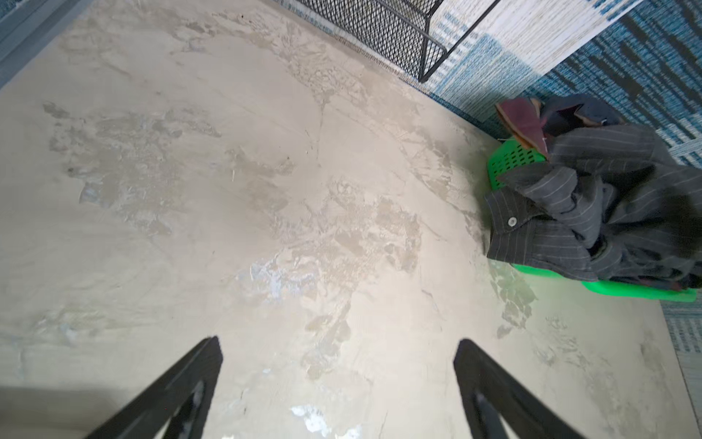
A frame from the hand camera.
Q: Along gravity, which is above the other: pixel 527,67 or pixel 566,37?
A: pixel 566,37
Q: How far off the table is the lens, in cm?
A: 25.1cm
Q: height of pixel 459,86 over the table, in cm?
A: 2.5cm
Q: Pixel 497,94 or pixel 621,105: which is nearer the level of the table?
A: pixel 497,94
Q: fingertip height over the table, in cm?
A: 15.4cm
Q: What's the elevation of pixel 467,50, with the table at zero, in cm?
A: 7.3cm
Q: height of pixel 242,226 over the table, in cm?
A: 0.0cm
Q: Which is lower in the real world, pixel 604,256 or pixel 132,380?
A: pixel 132,380
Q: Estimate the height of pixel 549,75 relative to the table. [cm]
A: 10.9cm
